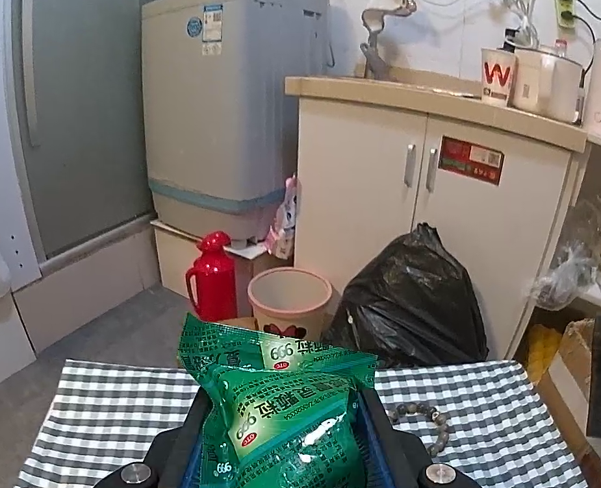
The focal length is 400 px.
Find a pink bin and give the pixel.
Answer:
[290, 301]

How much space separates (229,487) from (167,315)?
1.368m

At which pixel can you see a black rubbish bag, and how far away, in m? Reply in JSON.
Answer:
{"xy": [409, 301], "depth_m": 0.885}

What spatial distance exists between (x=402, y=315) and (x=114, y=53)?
3.826 feet

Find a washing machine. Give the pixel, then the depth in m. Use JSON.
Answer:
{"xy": [230, 100], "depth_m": 1.012}

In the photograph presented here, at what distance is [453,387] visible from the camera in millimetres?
420

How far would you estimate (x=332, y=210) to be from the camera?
3.572 feet

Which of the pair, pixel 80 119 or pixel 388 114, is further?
pixel 80 119

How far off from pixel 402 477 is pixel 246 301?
115.8cm

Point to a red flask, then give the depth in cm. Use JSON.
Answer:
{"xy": [208, 278], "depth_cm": 109.6}

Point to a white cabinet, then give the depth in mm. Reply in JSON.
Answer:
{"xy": [432, 178], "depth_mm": 899}

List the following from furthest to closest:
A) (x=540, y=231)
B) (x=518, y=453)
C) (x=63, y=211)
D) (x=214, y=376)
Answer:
1. (x=63, y=211)
2. (x=540, y=231)
3. (x=518, y=453)
4. (x=214, y=376)

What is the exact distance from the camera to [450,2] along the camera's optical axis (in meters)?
1.043

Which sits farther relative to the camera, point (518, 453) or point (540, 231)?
point (540, 231)

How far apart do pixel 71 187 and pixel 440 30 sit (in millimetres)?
1273

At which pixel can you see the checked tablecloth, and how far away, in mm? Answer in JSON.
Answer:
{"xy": [107, 424], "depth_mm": 348}

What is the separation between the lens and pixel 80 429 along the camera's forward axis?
33.7cm

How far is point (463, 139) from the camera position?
824mm

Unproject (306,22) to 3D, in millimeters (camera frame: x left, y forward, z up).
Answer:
(-23, 1103, 689)

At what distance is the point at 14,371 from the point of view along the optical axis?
102.1 cm

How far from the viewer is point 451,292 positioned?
835 mm

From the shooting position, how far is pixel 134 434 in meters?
0.342

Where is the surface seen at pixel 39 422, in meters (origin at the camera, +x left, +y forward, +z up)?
(0.741, 0.876, -0.481)
